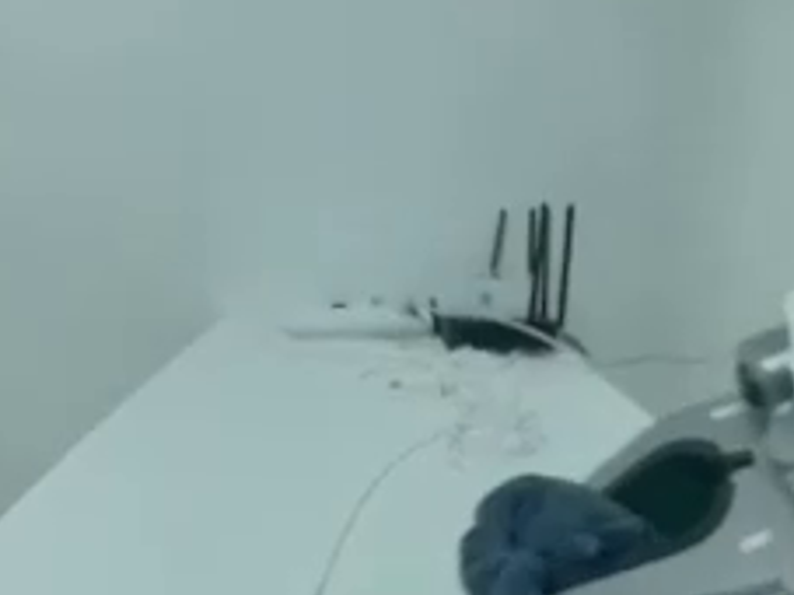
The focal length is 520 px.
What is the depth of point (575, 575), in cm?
18.8
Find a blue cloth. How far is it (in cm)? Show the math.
Position in the image: (543, 540)
Edge pixels: (466, 582), (614, 502)
Apparent size = sqrt((614 - 466)**2 + (582 - 502)**2) = 168 px
Real size ~ 6.7 cm
Distance = focal length * real size / apparent size = 520 * 6.7 / 168 = 20.7 cm
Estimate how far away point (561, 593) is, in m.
0.187
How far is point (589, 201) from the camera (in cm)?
97.8
